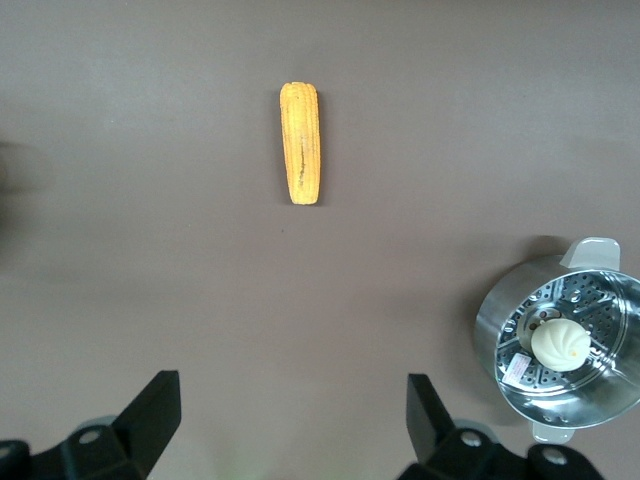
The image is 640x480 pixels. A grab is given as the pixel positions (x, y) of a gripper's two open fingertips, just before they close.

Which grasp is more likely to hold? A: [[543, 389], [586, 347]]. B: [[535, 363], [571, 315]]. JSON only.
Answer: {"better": "B", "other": "slips"}

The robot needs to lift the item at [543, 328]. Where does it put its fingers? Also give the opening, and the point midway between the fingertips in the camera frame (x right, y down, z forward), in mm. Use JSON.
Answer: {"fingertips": [[535, 362], [578, 319]], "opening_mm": 90, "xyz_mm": [351, 150, 575]}

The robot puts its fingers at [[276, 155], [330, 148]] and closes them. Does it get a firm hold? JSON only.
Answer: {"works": true}

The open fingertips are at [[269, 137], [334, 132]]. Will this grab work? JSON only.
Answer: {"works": true}

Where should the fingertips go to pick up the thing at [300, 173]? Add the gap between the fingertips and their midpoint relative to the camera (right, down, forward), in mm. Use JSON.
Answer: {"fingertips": [[277, 146], [327, 143]], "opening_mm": 68, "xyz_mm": [-27, -128, 517]}

